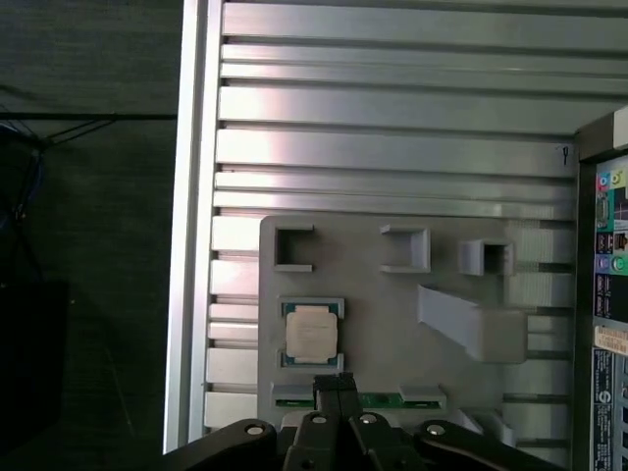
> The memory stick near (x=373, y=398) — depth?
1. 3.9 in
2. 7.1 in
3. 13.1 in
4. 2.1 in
3
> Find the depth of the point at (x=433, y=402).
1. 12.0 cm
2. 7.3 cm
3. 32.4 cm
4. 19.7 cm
3
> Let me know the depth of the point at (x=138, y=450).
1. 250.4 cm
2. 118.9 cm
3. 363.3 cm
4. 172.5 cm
2
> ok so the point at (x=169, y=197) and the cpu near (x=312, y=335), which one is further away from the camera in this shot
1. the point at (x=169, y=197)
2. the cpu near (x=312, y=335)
1
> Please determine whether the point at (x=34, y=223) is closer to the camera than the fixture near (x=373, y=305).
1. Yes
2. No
2
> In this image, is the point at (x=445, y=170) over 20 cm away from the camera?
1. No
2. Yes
2
